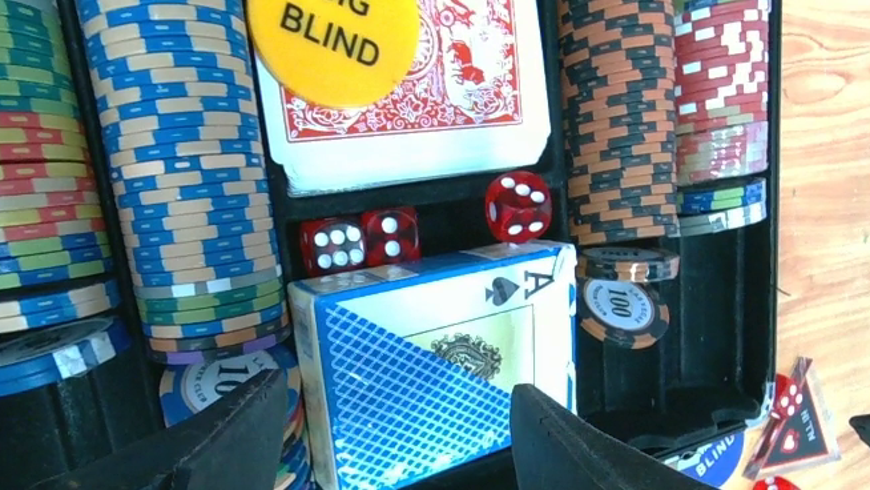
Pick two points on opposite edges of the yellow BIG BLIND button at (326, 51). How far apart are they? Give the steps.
Real size ≈ 4.5 cm
Endpoints: (258, 51), (415, 51)
Apparent size = 415 - 258 = 157 px
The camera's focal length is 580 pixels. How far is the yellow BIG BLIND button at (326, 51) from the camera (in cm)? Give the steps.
Depth = focal length * real size / apparent size = 580 * 4.5 / 157 = 16.6 cm
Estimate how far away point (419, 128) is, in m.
0.175
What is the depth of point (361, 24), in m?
0.160
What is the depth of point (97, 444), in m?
0.175
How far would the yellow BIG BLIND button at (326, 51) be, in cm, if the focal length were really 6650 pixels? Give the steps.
Depth = focal length * real size / apparent size = 6650 * 4.5 / 157 = 190.6 cm
